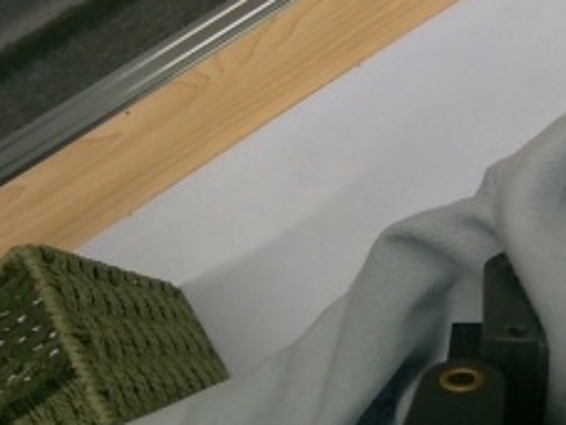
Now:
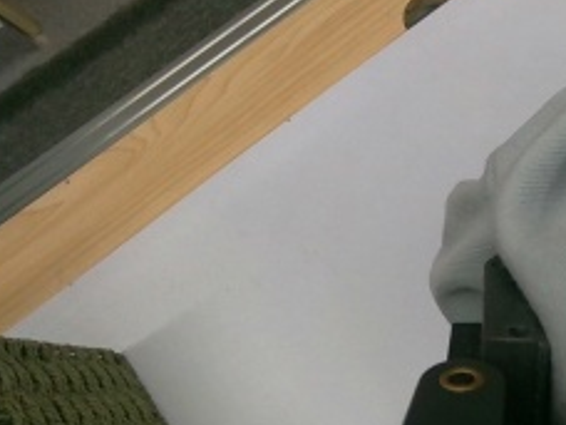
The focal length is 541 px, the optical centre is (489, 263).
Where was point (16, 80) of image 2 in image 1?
[52, 18]
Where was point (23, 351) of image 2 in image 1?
[95, 272]
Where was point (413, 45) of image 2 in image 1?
[489, 1]
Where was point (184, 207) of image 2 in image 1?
[248, 146]
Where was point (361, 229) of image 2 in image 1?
[428, 182]
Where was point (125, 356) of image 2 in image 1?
[182, 291]
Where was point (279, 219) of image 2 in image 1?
[344, 165]
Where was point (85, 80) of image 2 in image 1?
[122, 23]
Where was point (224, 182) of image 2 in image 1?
[290, 124]
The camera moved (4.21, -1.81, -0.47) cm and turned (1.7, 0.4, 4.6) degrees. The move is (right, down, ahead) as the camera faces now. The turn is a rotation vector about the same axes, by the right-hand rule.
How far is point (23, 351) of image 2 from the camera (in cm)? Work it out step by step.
In image 1: (95, 272)
Lens distortion: too large to triangulate
Depth by eye ≈ 30.3 cm
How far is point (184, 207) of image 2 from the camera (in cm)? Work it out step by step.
In image 1: (248, 146)
Lens distortion: small
With the camera's turn undone = (248, 146) rotated by (-1.7, -0.4, -4.6) degrees = (237, 182)
Shift in x = 237 − 184 = 53 px
Pixels from centre = 237 − 489 = -252 px
Depth = (focal length × move right − pixels from centre × move ahead) / shift = (541 × 4.21 − (-252) × (-0.47)) / 53 = (2277.61 − 118.44) / 53 = 2159.17 / 53 = 40.7 cm
